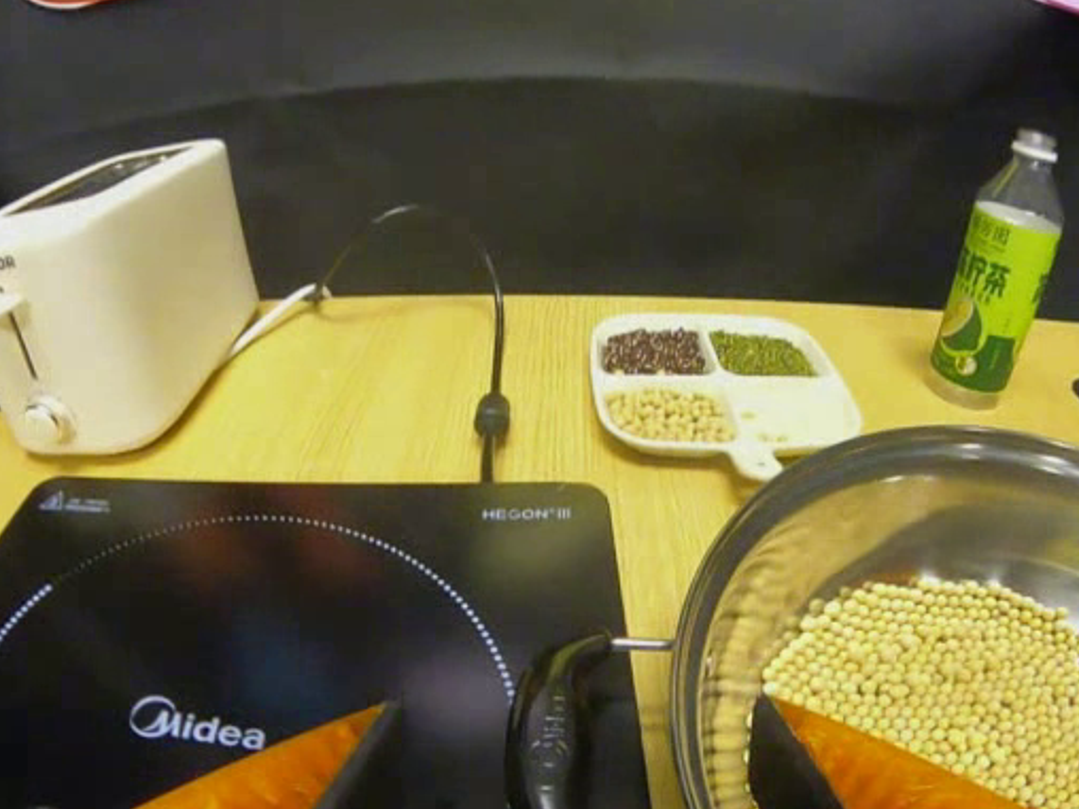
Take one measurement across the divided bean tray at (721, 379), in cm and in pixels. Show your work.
Real size ≈ 15.9 cm
Edges: (591, 391), (856, 402)
Size in the image = √((856 − 591)² + (402 − 391)²) = 265 px
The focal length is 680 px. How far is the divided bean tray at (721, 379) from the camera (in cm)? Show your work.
Distance from the camera = focal length × real size / size in the image = 680 × 15.9 / 265 = 40.8 cm
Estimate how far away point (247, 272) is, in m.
0.471
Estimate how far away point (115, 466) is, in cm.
32.9
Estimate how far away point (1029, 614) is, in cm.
24.1
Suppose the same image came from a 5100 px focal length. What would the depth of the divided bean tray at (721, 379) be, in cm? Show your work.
Distance from the camera = focal length × real size / size in the image = 5100 × 15.9 / 265 = 306.0 cm
